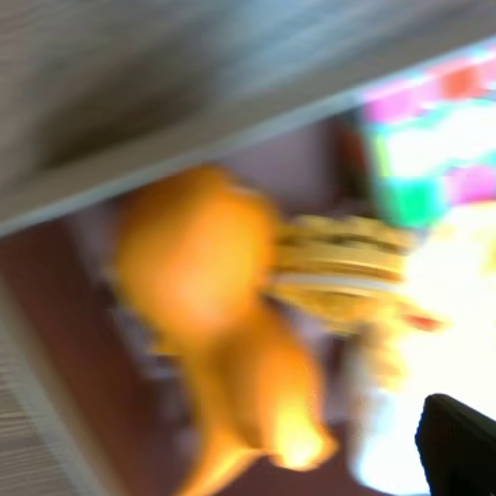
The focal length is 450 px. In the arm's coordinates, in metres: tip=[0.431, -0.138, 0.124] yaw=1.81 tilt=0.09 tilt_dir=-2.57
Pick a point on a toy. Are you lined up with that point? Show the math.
Toy: at (199, 225)
Going straight down, the gripper lands at: (205, 274)
Gap right in the image ≈ -0.003 m
Gap up in the image ≈ 0.017 m
Image right, in the arm's axes = (cos(yaw), sin(yaw)) = (cos(1.81), sin(1.81)) = (-0.237, 0.972)
Image up, in the arm's axes = (-sin(yaw), cos(yaw)) = (-0.972, -0.237)
Move = gap right × image right + gap up × image up = -0.003 × (-0.237, 0.972) + 0.017 × (-0.972, -0.237) = (-0.016, -0.007) m
Target = tip + move = (0.431, -0.138) + (-0.016, -0.007) = (0.415, -0.145) m
Distance to move = √((-0.016)² + (-0.007)²) = 0.017 m
Lined up (within 0.02 m)? 0.017 < 0.02, so yes
